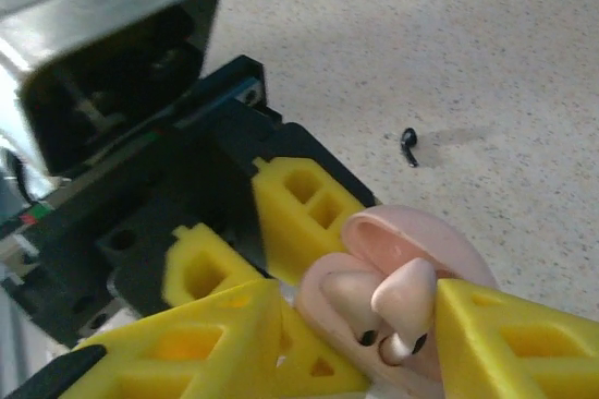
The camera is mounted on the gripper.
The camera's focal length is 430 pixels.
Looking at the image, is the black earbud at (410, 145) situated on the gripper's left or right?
Right.

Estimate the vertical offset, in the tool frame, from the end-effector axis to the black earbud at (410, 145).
Down 86 mm.

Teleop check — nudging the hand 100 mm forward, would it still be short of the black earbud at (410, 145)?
Yep.

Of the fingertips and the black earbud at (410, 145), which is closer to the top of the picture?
The black earbud at (410, 145).

